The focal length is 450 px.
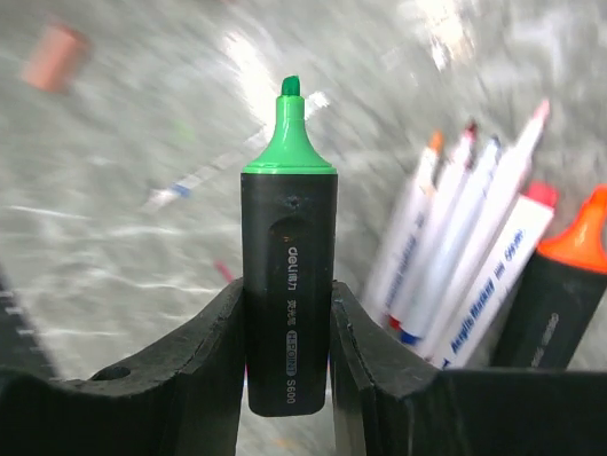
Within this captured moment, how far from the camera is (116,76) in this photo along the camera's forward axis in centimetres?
20.8

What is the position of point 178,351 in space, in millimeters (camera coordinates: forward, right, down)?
(88, -25, 24)

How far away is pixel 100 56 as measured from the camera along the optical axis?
0.684ft

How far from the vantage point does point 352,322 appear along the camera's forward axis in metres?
0.105

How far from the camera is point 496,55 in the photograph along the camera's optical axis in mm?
165

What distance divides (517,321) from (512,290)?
0.012 metres

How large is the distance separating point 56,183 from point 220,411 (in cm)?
18.8

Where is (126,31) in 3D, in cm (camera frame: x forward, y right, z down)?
(20.2, -7.9, -8.8)

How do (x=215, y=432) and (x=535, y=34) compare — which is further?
(x=535, y=34)

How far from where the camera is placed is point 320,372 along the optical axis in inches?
5.24

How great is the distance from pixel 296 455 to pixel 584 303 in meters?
0.151

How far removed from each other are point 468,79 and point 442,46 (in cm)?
1.6

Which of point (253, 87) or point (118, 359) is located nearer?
point (253, 87)

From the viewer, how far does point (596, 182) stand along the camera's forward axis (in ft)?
0.538

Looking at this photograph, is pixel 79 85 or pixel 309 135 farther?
pixel 79 85

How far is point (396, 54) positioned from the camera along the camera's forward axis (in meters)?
0.174

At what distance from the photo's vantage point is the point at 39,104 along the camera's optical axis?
223mm

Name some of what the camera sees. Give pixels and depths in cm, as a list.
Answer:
- orange-tipped black highlighter (558,296): 16.0 cm
